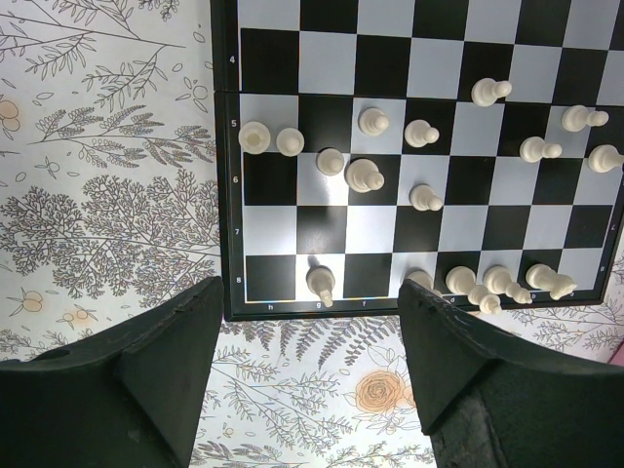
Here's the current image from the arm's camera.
<question>Pushing the cream-white rook at (542, 278) from its left side in the image, would it travel toward the edge or the middle of the photo?
A. the edge
B. the middle</question>
<answer>A</answer>
<question>With scissors working up from the picture's bottom, which of the cream-white rook at (542, 278) or the white pawn at (488, 90) do they reach first?
A. the white pawn
B. the cream-white rook</question>
<answer>B</answer>
